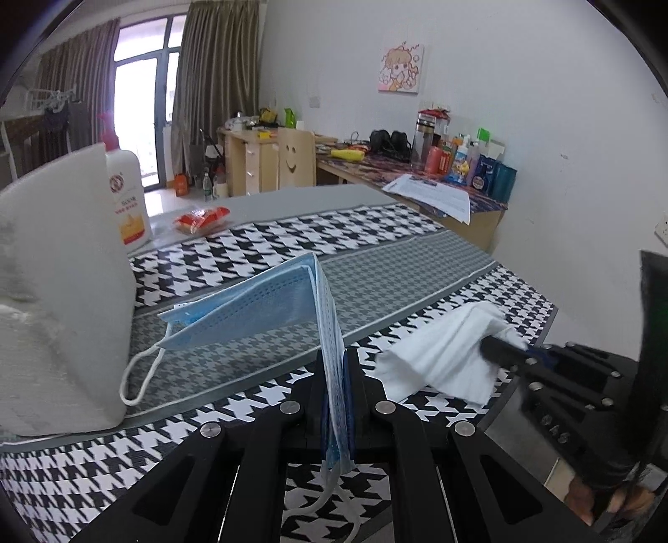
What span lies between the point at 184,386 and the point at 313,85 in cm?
223.8

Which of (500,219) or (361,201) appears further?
(500,219)

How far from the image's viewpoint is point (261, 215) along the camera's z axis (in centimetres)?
37.7

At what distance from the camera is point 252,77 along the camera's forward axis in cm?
233.2

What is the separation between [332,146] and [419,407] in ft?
3.758

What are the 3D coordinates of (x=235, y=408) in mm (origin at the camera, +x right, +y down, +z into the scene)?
(-66, 77, 147)

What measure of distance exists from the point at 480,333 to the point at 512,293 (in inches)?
8.12

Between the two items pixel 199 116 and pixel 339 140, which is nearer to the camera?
pixel 339 140

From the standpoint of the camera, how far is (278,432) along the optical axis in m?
0.066

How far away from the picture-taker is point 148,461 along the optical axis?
101mm

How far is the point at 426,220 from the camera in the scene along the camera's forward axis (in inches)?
17.57

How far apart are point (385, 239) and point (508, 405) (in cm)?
26.9

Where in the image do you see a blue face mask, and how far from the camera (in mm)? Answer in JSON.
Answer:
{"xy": [259, 300], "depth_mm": 117}

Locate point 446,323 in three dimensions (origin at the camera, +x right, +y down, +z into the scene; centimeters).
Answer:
(7.2, 2.1, 15.6)

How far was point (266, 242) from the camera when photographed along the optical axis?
0.312 metres

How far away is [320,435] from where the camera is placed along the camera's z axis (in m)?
0.071

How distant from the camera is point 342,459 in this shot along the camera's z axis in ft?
0.269

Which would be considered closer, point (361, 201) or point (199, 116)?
point (361, 201)
